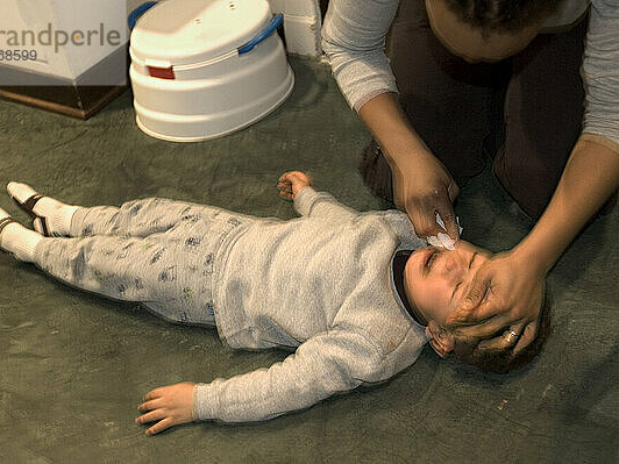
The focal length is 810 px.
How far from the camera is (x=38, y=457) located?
1.44 m

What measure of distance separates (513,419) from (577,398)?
13cm

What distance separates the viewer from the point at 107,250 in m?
1.62

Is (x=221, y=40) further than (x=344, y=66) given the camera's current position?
Yes

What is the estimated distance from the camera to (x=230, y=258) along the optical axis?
1.55m

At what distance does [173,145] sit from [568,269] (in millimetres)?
1052

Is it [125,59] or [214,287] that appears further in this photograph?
[125,59]

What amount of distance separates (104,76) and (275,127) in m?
0.54

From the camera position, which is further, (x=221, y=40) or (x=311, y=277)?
(x=221, y=40)

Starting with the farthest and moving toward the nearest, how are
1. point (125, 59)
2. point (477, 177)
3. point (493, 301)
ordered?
point (125, 59)
point (477, 177)
point (493, 301)

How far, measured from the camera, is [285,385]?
4.64 feet

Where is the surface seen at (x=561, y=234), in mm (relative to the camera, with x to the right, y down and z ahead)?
(402, 4, 1292)

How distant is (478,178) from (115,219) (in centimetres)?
85

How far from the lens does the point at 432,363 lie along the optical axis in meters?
1.56

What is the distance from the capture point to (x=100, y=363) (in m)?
1.59

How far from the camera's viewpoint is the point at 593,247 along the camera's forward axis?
1732 millimetres

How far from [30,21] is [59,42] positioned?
9 centimetres

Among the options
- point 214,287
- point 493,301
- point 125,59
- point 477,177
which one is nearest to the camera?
point 493,301

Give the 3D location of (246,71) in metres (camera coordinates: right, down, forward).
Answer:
(-0.16, -0.41, 2.06)

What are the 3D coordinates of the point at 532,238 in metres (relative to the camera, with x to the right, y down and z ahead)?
(0.36, 0.01, 1.30)

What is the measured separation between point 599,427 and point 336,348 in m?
0.48

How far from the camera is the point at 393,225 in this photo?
5.28 feet

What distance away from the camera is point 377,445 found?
1420 mm
